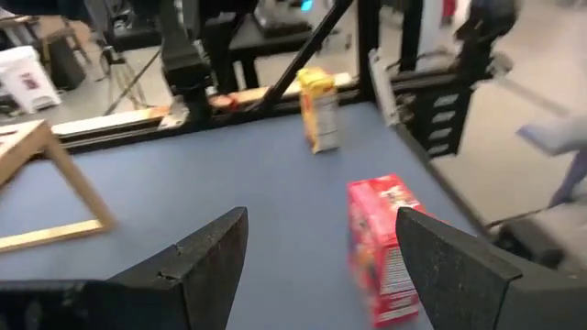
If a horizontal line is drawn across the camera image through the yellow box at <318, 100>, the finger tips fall below it.
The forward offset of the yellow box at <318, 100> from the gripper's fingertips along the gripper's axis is 358 mm.
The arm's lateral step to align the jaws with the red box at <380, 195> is 56 mm to the right.
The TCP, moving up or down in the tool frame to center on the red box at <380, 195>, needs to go 45 mm down.
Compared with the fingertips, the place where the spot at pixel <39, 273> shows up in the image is lower.
